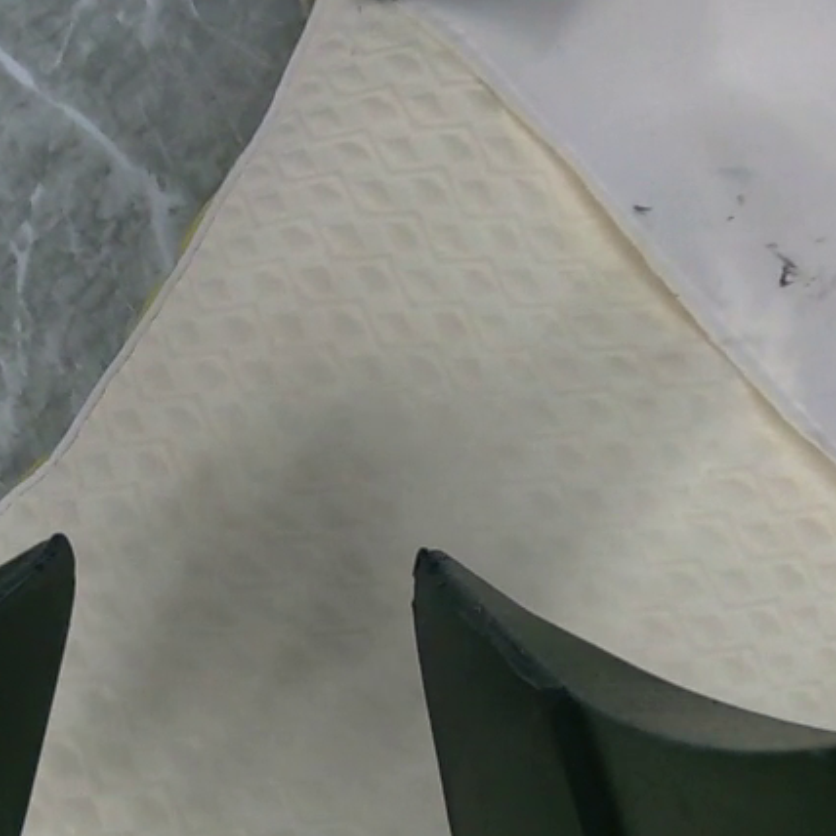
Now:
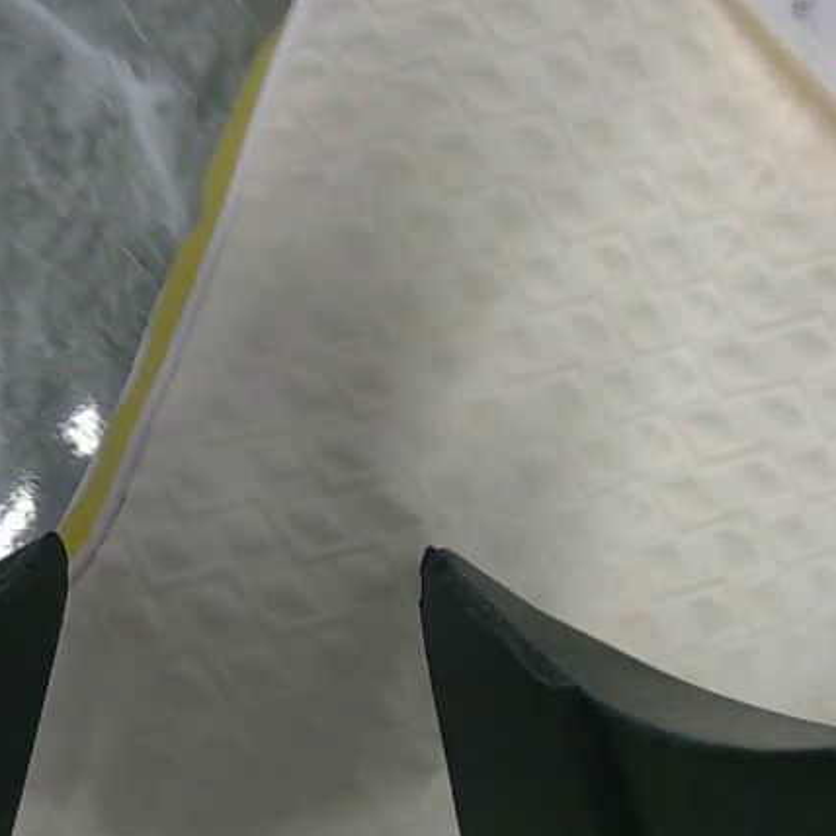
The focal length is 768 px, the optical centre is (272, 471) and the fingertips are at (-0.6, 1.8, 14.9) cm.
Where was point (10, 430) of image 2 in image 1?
[21, 423]
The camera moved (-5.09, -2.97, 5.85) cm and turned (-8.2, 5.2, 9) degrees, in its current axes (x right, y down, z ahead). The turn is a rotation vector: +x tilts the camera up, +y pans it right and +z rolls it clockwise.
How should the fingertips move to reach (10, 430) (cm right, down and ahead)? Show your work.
Same point in image 1: (21, 423)
Lens distortion: small
Without the rotation = (21, 423) rotated by (8.2, -5.2, -9) degrees = (-77, 356)
Shift in x = -77 - 10 = -87 px
Pixels from centre = -77 - 272 = -349 px
Depth = (focal length × move right - pixels from centre × move ahead) / shift = (768 × (-5.09) - (-349) × 5.85) / (-87) = (-3909.12 - (-2041.65)) / (-87) = -1867.47 / (-87) = 21.5 cm
Right of the camera = (x - centre x) × depth / focal length = (10 - 272) × 21.5 / 768 = -7.3 cm
Down from the camera = (y - centre y) × depth / focal length = (430 - 471) × 21.5 / 768 = -1.1 cm
From the fingertips = (right, down, depth) - fingertips = (-7.3, -1.1, 21.5) - (-0.6, 1.8, 14.9) = (-6.7, -2.9, 6.6) cm
Would closing now pinch that exact spot? no
